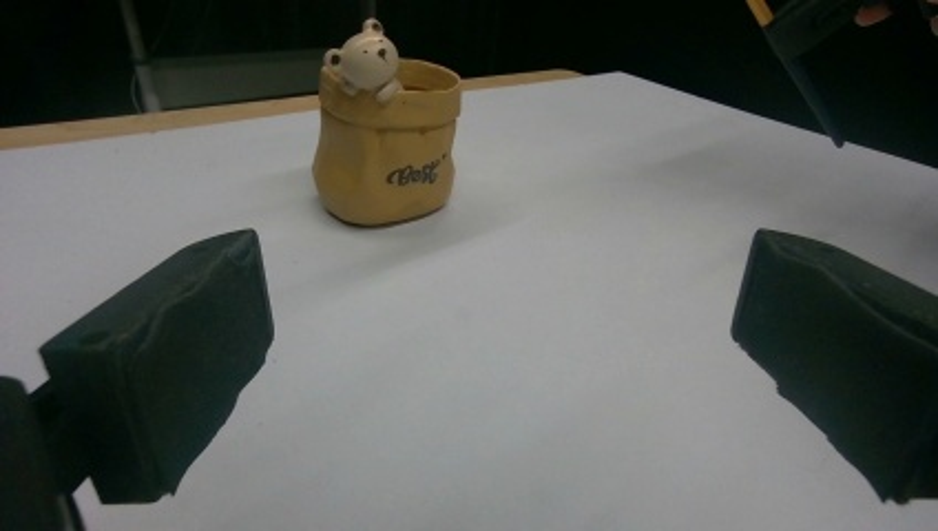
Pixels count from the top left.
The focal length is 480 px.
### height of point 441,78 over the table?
7.4 centimeters

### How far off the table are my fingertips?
9.3 centimeters

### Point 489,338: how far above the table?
0.0 centimeters

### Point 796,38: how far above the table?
11.7 centimeters

